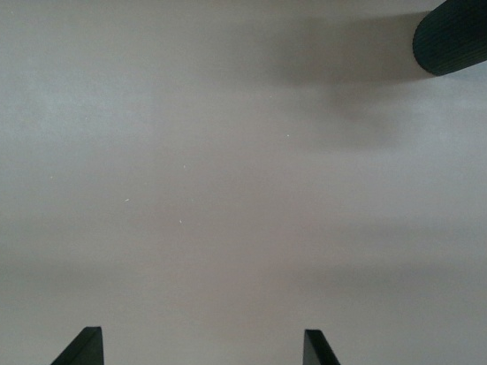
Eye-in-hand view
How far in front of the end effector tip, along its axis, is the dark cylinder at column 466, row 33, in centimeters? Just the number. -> 25.0
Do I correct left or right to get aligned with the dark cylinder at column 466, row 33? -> right
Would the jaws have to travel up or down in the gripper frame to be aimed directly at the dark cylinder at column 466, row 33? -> up
